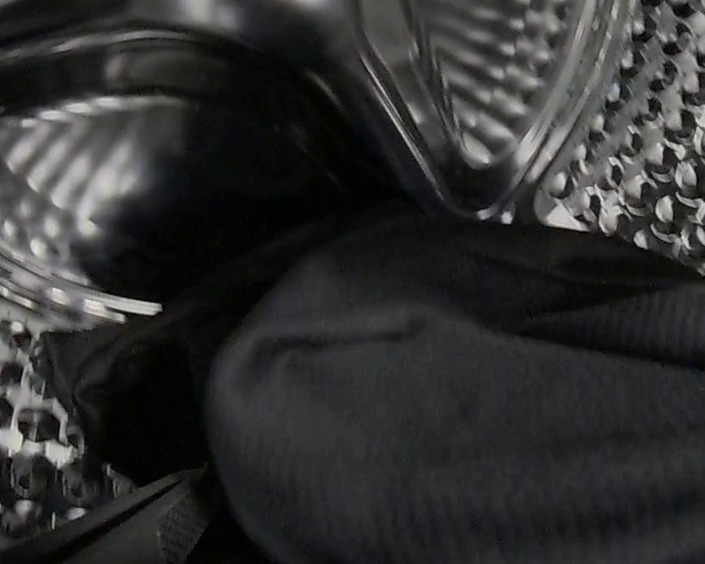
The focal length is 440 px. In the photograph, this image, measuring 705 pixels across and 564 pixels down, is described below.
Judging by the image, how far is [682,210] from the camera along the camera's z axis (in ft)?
0.74

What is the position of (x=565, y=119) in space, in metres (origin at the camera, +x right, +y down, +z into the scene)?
(0.170, -0.131, 0.312)

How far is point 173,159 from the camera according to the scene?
0.802 ft

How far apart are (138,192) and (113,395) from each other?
11.9 centimetres

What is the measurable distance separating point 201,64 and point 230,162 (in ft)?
0.20

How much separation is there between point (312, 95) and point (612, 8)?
0.23m

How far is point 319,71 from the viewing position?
226 millimetres

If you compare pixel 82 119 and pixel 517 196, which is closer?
pixel 82 119

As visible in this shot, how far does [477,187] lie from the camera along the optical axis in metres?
0.33

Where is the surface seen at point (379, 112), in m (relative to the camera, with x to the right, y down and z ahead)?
(0.015, -0.103, 0.254)

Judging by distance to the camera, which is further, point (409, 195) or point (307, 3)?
point (409, 195)

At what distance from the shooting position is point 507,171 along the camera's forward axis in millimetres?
341

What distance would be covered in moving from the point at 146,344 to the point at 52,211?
0.10m

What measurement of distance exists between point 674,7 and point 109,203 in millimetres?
386

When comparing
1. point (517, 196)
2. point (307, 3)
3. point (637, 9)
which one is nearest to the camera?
point (307, 3)

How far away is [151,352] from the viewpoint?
23.8 centimetres

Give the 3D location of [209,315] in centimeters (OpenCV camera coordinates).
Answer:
(-8.1, 1.9, 24.5)

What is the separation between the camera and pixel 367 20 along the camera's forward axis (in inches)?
8.25

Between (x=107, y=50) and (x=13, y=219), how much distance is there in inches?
4.42

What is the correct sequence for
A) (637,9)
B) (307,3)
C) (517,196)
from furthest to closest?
(517,196) → (637,9) → (307,3)

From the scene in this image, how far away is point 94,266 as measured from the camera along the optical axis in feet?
0.93

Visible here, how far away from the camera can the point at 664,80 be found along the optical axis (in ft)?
0.76

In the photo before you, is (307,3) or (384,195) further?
(384,195)
